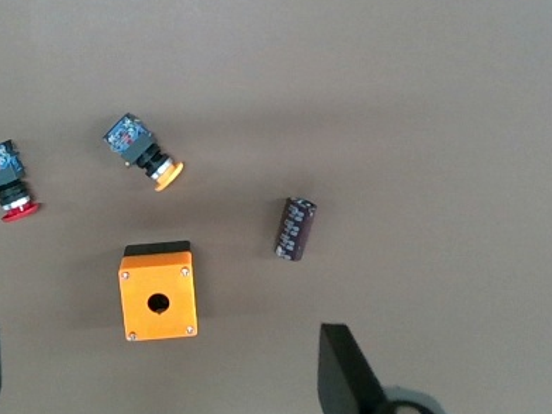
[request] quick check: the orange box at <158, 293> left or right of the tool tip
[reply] left
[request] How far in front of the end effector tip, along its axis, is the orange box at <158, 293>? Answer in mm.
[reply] 357
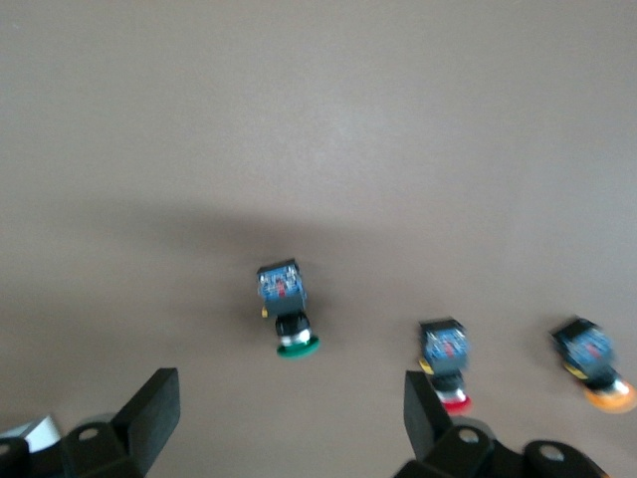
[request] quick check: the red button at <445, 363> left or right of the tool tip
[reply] right
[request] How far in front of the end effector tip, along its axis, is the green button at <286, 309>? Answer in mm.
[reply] 157
